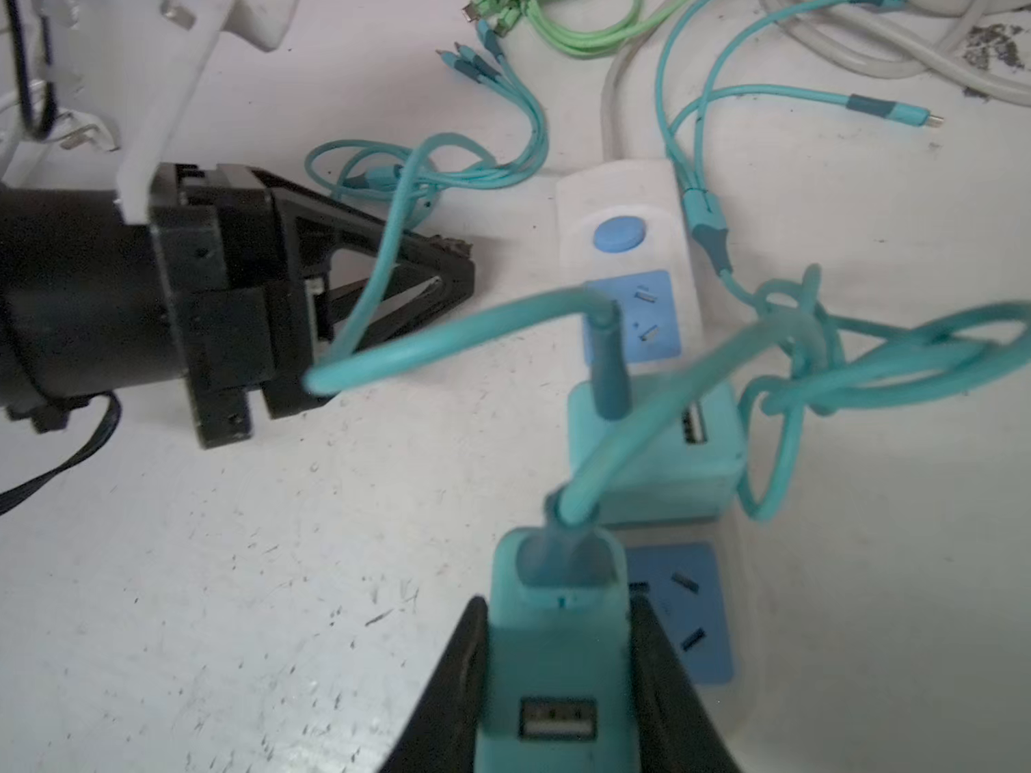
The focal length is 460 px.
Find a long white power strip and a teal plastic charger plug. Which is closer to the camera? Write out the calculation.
Long white power strip: pixel (614, 191), depth ≈ 18.8 cm
Teal plastic charger plug: pixel (558, 669), depth ≈ 6.9 cm
Compare the depths: 6.9 < 18.8
Closer to the camera: teal plastic charger plug
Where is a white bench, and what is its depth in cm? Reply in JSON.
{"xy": [189, 592], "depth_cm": 19.4}
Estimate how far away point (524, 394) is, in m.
0.20
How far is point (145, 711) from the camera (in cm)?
18.0
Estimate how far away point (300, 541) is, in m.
0.19
